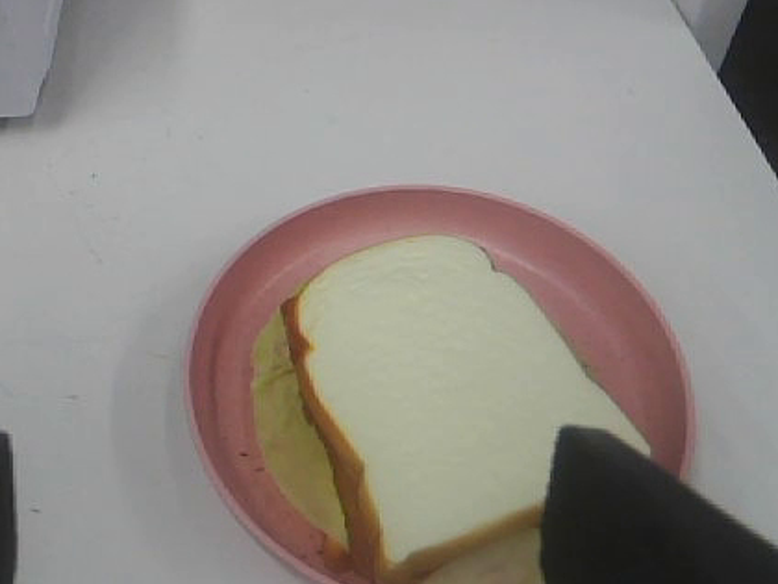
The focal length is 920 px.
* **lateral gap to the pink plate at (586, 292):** 14.7 cm to the right
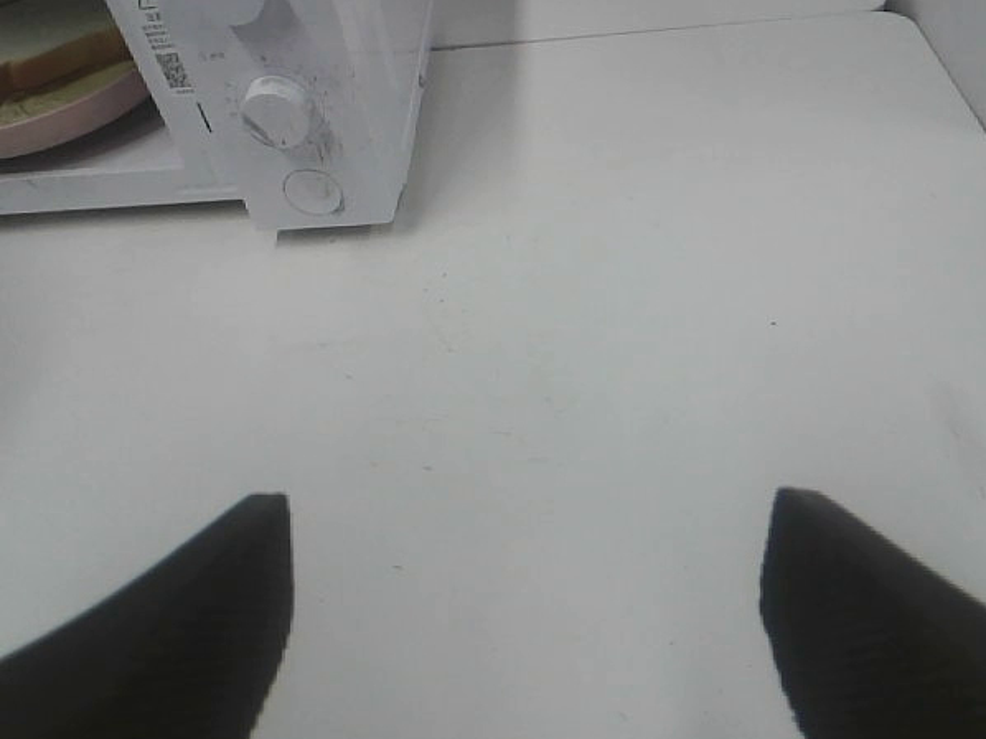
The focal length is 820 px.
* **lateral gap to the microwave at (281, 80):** 12.8 cm to the left
